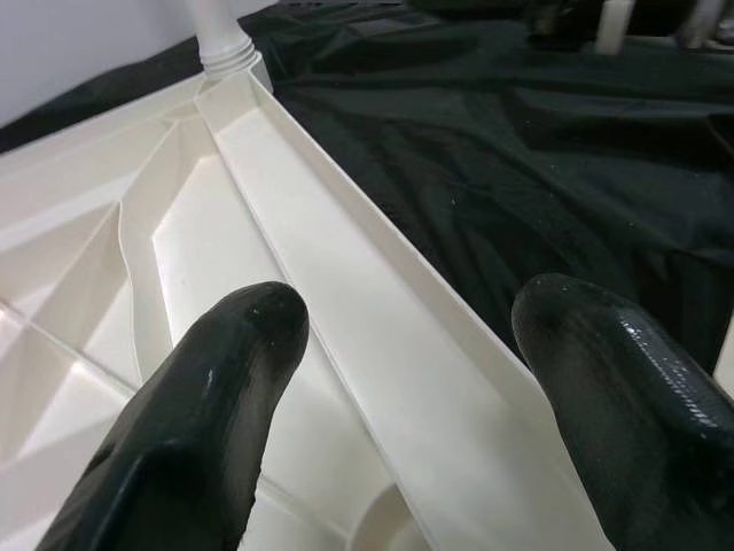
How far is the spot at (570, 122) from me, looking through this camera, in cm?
Around 29.2 centimetres.

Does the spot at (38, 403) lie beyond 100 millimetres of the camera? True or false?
True

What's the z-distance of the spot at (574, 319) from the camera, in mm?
Around 77 millimetres.

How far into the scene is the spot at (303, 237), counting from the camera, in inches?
About 8.6 inches.

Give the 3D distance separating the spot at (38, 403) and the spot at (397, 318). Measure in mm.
Just about 144 millimetres.

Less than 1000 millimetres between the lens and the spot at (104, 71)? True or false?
True

